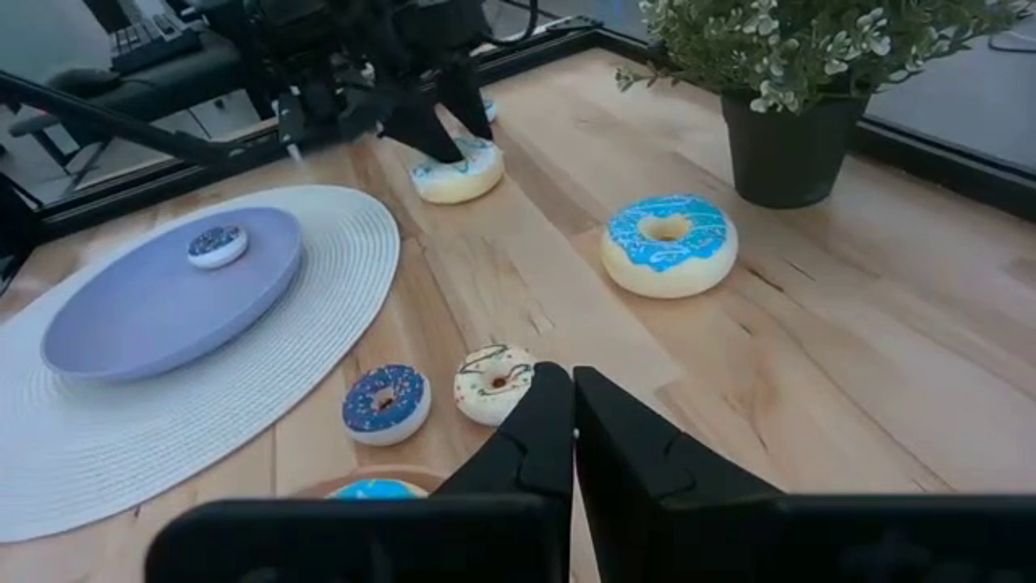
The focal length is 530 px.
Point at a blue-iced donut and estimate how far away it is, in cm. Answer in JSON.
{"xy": [386, 405], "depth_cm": 28.0}
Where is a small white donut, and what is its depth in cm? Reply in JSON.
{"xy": [497, 366], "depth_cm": 28.3}
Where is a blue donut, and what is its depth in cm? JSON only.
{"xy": [656, 253], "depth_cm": 30.4}
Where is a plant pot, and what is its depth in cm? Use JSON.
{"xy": [789, 146], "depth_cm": 32.2}
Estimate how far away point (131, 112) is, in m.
0.825
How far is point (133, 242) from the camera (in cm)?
54.2
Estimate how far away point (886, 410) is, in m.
0.233
